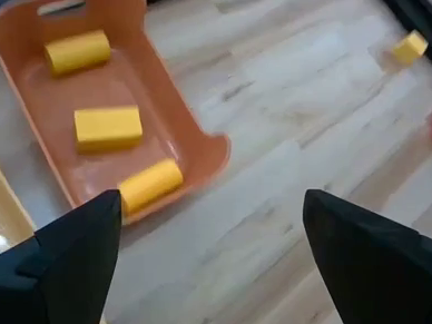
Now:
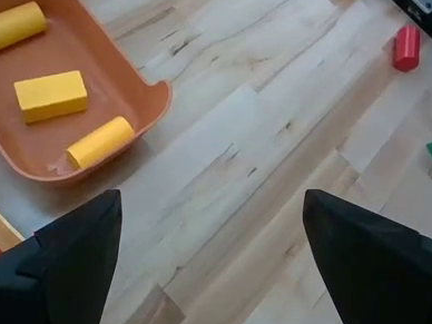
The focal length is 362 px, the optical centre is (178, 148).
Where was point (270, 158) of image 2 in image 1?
hidden
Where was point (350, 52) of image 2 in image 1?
[393, 120]
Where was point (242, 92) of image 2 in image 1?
[287, 147]
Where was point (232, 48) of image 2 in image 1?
[282, 101]
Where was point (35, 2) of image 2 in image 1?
[103, 32]
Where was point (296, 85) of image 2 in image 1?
[339, 146]
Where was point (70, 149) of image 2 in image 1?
[119, 186]
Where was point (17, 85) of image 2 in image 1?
[76, 113]
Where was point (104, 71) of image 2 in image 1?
[159, 109]
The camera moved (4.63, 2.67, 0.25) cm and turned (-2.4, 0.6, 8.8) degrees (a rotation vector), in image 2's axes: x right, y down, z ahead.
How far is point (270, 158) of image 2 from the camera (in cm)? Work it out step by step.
Match in image 1: hidden, so can't triangulate
Depth by eye ≈ 40.5 cm
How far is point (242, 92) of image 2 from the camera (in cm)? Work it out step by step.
Match in image 1: (287, 147)
Lens distortion: small
Corrected for the turn = (287, 147) rotated by (2.4, -0.6, -8.8) degrees = (281, 116)
Parallax in x = 281 - 242 = 39 px
Pixels from centre = 281 - 178 = 103 px
Depth = (focal length · move right - pixels from centre · move ahead) / parallax = (362 · 4.63 - 103 · 0.25) / 39 = (1676.06 - 25.75) / 39 = 1650.31 / 39 = 42.3 cm
